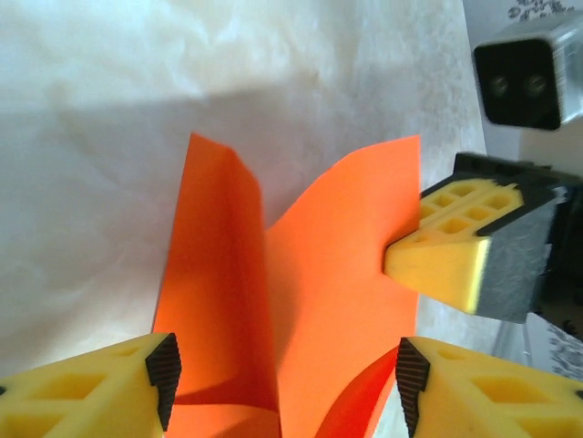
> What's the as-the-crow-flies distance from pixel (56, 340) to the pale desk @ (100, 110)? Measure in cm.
The real-world distance between pixel (56, 340) and the pale desk @ (100, 110) is approximately 7.0 cm.
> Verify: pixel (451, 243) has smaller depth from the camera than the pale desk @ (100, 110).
no
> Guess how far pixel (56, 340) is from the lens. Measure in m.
Looking through the camera, pixel (56, 340) is about 0.100 m away.
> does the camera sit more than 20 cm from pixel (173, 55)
no
